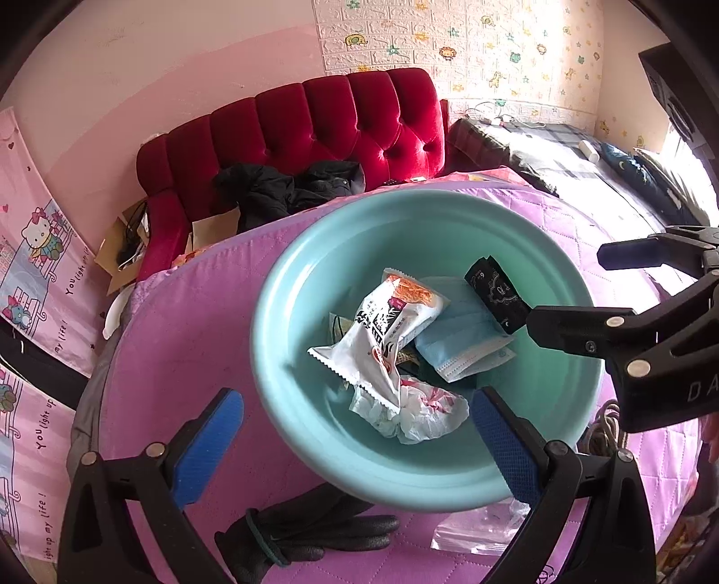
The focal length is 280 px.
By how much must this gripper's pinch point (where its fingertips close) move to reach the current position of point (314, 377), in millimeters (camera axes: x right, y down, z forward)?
(-32, 20, 90)

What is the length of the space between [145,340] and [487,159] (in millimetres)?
1290

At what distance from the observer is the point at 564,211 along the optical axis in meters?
0.339

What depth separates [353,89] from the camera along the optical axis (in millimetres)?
790

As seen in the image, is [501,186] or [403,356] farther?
[501,186]

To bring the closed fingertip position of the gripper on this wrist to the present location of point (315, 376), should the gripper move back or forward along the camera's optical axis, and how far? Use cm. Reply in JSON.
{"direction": "forward", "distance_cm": 9.3}

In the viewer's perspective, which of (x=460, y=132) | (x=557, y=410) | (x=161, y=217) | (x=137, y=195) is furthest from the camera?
(x=460, y=132)

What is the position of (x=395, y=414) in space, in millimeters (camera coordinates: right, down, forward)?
(30, 75, 191)

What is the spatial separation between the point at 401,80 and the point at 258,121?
0.580 meters

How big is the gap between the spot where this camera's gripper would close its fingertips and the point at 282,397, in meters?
0.056

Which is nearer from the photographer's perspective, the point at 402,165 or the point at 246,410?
the point at 246,410

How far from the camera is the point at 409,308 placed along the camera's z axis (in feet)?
0.737

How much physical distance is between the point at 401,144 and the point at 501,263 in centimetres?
93.4

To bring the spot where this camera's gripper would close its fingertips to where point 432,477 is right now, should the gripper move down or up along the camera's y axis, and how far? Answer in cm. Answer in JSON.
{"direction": "down", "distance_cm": 6.3}

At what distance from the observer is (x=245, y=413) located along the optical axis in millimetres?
245

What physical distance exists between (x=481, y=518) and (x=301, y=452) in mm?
156

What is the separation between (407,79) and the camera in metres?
0.796

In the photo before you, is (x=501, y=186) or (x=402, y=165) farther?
(x=402, y=165)

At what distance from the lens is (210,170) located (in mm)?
814

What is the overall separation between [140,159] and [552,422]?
50.57 inches

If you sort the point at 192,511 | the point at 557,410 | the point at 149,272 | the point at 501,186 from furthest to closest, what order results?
1. the point at 149,272
2. the point at 501,186
3. the point at 192,511
4. the point at 557,410

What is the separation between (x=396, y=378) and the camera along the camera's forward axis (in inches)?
7.35

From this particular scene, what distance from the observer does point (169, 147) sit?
72.4 cm

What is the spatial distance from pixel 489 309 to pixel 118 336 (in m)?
0.501

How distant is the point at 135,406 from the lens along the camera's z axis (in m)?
0.247

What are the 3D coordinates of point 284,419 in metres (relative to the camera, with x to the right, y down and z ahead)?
(-0.041, 0.063, 0.149)

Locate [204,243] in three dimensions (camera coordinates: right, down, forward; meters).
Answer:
(-0.531, -0.239, 0.858)
